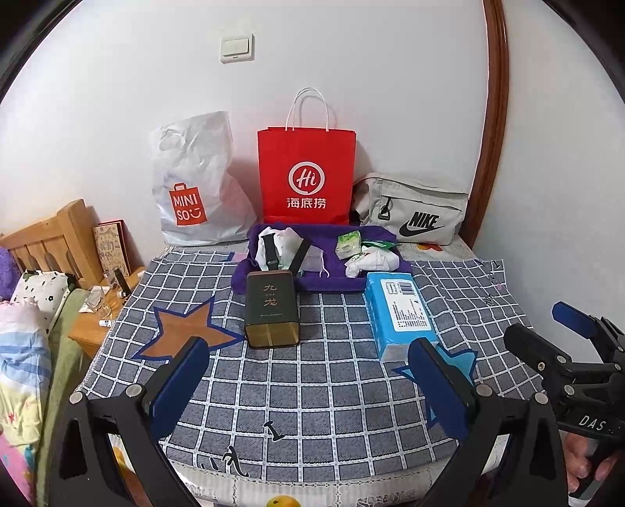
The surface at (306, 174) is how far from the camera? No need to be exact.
roughly 53cm
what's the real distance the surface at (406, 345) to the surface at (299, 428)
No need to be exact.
roughly 19cm
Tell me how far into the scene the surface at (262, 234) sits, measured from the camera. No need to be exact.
roughly 50cm
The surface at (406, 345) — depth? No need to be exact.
roughly 31cm
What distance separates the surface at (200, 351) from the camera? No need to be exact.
roughly 10cm
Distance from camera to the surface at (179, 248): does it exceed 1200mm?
no
